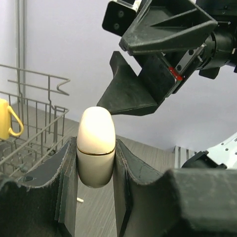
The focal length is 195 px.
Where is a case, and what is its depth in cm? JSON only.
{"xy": [95, 134], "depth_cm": 10.8}
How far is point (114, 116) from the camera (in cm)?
79.4
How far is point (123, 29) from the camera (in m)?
0.275
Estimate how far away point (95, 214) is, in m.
0.419
